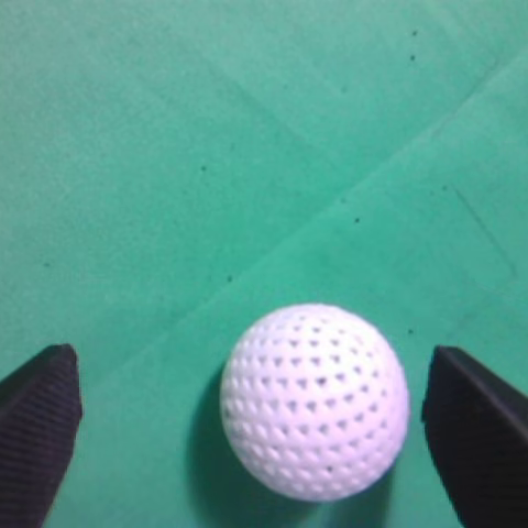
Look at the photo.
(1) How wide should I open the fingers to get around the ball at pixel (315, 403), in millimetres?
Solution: It measures about 38 mm.
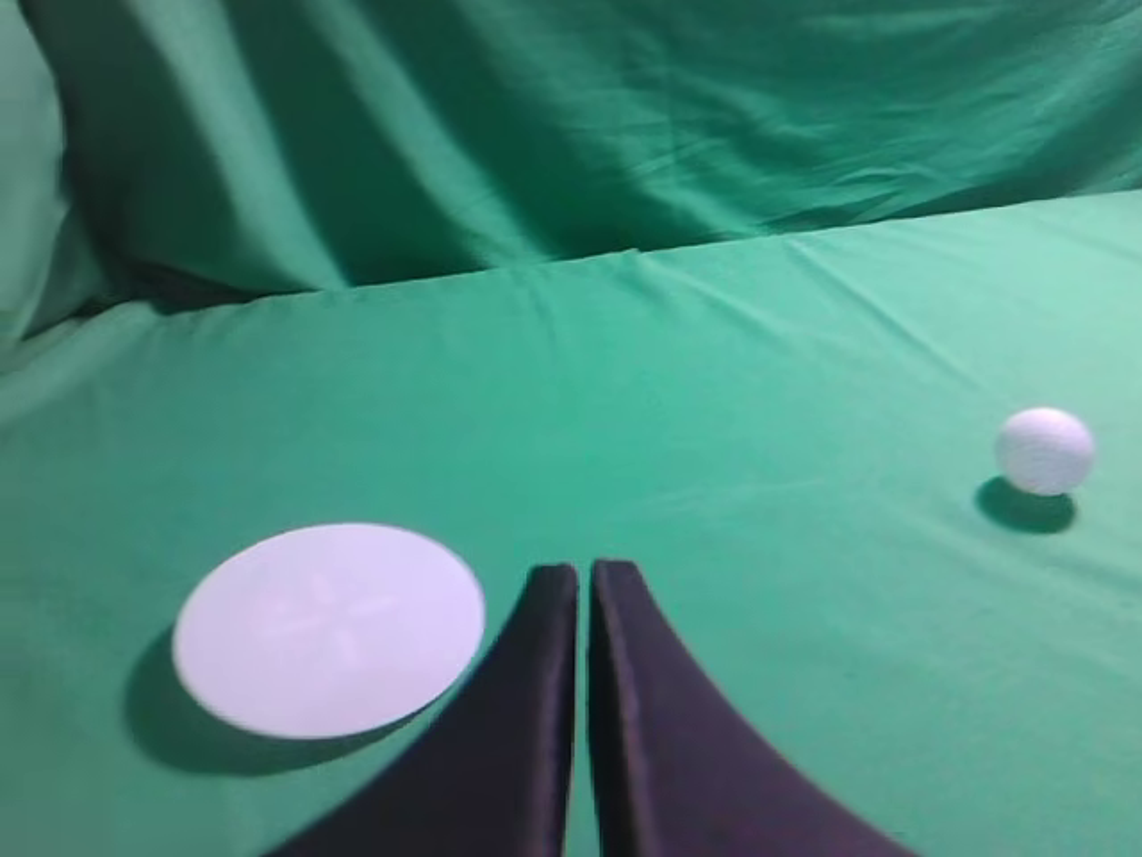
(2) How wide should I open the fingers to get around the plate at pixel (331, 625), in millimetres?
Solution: It measures about 119 mm.
